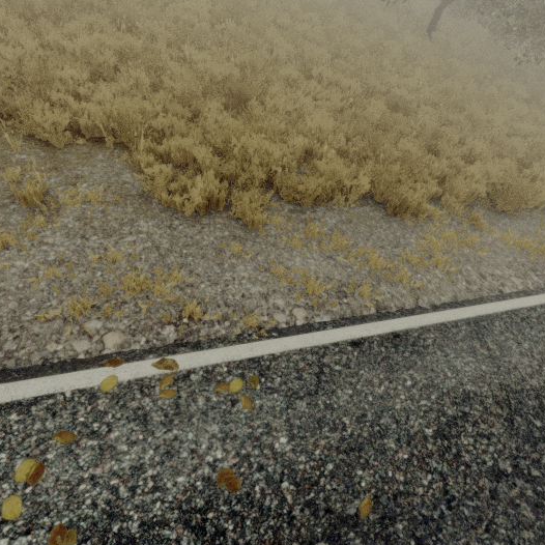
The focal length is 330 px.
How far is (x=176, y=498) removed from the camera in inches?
97.2

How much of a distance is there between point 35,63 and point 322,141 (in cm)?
479

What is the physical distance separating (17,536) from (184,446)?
1085mm

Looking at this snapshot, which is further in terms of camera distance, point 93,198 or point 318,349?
point 93,198

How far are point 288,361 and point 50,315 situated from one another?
2.35 metres

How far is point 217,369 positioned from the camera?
320 cm

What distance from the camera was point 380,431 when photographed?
307 cm

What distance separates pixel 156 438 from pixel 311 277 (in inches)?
101

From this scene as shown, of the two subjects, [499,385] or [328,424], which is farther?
[499,385]

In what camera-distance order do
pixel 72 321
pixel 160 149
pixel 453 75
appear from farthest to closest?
1. pixel 453 75
2. pixel 160 149
3. pixel 72 321

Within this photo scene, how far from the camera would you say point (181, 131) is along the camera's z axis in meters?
5.52

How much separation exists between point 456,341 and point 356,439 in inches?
77.2

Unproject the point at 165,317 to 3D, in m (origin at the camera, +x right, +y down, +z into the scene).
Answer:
(-1.09, 0.46, 3.48)

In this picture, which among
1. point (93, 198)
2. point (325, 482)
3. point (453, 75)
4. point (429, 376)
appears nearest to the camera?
point (325, 482)

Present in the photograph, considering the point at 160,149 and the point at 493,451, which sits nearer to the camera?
the point at 493,451

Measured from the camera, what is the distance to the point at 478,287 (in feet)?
16.3

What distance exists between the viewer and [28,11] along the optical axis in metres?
6.81

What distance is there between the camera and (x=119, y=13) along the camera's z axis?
303 inches

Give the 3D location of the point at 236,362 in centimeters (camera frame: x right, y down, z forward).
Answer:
(-34, 88, 329)

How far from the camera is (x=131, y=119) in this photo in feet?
17.3

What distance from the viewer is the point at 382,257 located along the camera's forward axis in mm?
4695

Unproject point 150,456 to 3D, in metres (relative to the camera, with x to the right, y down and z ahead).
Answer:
(-0.93, 1.42, 2.62)

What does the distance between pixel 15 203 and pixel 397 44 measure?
13199mm
